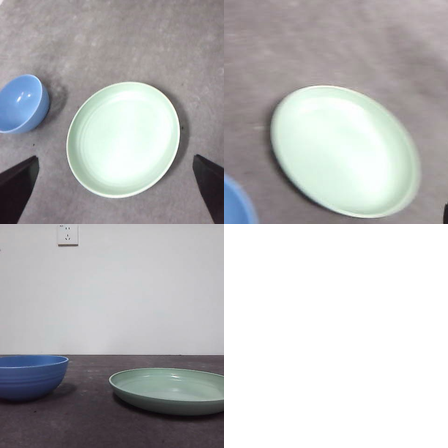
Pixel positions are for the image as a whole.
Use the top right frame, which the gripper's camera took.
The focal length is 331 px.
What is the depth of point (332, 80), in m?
0.547
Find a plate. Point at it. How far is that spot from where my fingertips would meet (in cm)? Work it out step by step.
Where the fingertips would meet: at (325, 213), depth ≈ 12.3 cm
Plate: at (345, 149), depth ≈ 45.9 cm
Forward = object depth - fingertip depth = 45.9 - 12.3 = 33.6 cm
Right of the fingertips ≈ 3.1 cm
Down from the fingertips ≈ -0.7 cm
Distance = √(forward² + right² + down²) = √(33.6² + 3.1² + (-0.7)²) = 33.7 cm
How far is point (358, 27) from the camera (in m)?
0.673
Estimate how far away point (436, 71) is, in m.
0.680
